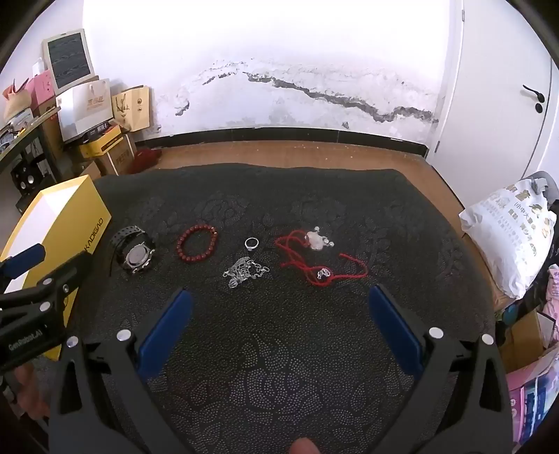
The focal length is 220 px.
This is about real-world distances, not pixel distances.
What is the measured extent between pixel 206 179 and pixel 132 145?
1394 mm

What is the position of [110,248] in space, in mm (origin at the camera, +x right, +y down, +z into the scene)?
(-296, 35, 285)

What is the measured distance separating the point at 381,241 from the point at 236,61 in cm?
144.8

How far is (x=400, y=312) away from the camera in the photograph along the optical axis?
0.260 feet

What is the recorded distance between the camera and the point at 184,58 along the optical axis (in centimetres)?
101.5

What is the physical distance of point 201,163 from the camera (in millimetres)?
1317

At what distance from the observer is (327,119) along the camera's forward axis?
1.394 m

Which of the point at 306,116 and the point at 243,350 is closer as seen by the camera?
the point at 243,350

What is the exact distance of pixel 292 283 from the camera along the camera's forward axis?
258 millimetres

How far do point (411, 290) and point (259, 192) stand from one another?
0.962ft

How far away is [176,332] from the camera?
3.44 inches

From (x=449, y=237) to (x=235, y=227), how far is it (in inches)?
15.07

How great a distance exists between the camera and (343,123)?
4.615 ft

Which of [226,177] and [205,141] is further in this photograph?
[205,141]

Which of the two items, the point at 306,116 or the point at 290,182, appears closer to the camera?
the point at 290,182

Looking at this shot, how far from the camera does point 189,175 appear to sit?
423 mm

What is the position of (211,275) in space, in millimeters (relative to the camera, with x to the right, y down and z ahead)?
(-89, 60, 264)

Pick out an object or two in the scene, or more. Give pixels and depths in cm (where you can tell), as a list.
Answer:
- white printed bag [507, 231]
- yellow box [63, 224]
- wooden table [279, 198]: 36.6 cm
- watch [135, 255]: 26.1 cm
- mat [280, 367]: 18.8 cm
- chain [246, 272]
